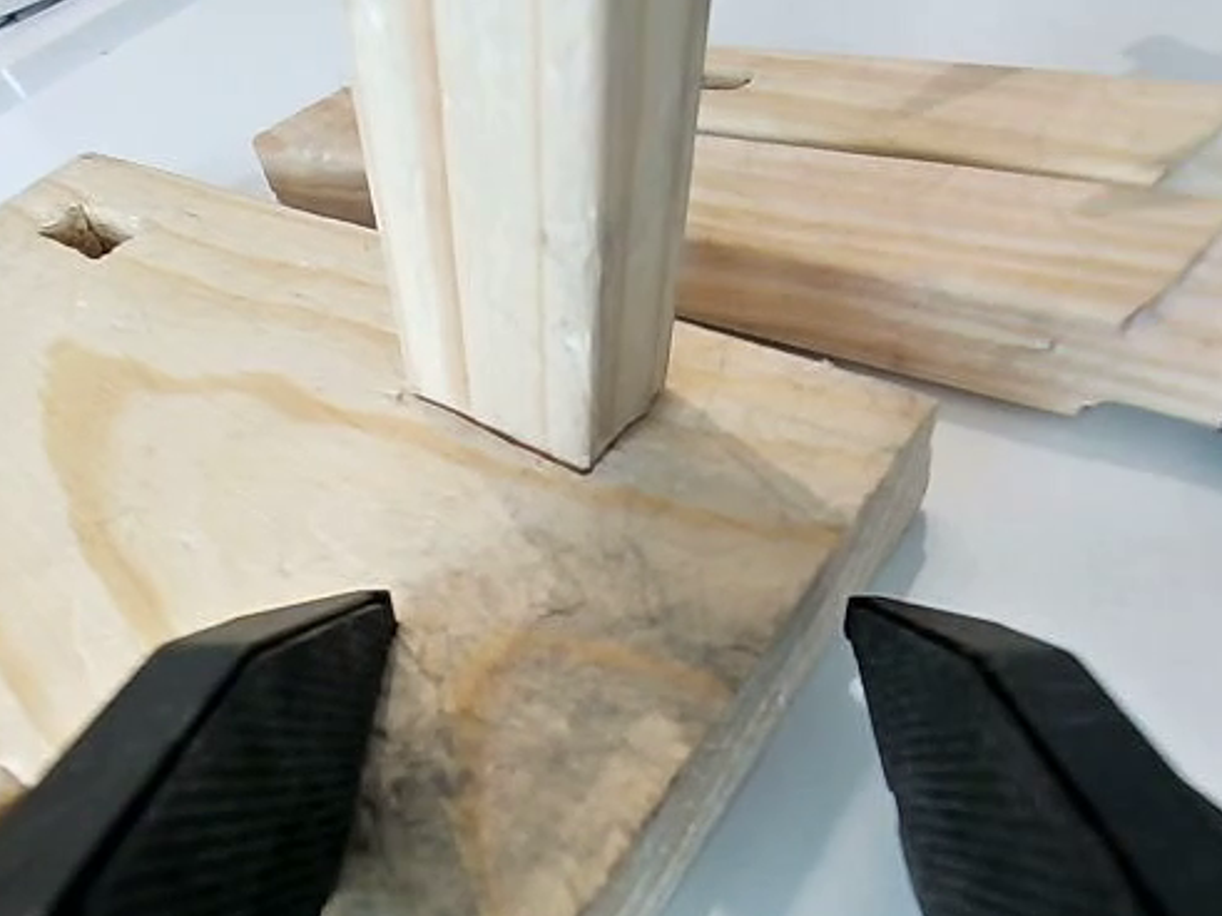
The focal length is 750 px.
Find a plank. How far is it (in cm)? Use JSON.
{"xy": [531, 51], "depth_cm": 8.2}
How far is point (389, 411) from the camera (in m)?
0.126
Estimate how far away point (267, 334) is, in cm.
14.4
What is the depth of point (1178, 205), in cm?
14.1
